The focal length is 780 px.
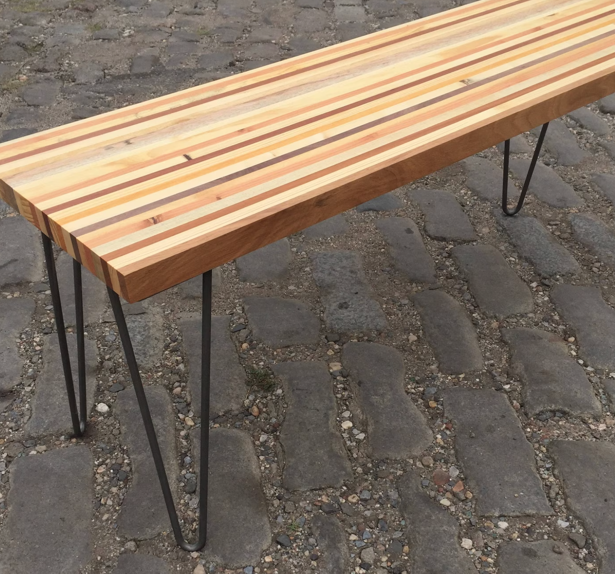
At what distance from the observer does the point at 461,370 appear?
2.44m

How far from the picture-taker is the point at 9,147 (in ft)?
5.79

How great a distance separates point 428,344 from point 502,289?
44 cm

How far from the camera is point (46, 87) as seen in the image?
4005 mm

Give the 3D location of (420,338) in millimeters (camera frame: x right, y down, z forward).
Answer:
(375, 170, 2563)

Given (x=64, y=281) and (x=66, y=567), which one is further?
(x=64, y=281)

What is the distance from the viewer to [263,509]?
2005 mm

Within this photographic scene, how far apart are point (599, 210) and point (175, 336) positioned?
6.09ft

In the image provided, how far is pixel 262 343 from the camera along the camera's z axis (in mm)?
2532

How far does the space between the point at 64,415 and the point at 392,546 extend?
1011 mm

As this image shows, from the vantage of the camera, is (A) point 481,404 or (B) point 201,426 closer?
(B) point 201,426

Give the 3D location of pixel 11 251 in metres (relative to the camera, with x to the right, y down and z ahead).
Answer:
(-1.10, -0.13, 2.91)

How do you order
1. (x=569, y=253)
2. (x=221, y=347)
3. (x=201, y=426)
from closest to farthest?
(x=201, y=426) → (x=221, y=347) → (x=569, y=253)

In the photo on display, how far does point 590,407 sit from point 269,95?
131cm

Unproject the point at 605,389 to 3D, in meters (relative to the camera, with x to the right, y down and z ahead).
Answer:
(0.92, 0.31, 2.38)

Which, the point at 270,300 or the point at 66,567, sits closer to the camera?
the point at 66,567

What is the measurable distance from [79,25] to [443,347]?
3342mm

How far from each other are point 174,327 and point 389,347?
28.3 inches

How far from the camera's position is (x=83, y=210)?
1.54 metres

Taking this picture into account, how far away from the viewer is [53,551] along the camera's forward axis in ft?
6.19

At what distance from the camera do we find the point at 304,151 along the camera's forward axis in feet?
5.75

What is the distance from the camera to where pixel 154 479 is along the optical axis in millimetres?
2067

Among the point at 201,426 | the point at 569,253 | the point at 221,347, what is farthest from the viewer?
the point at 569,253
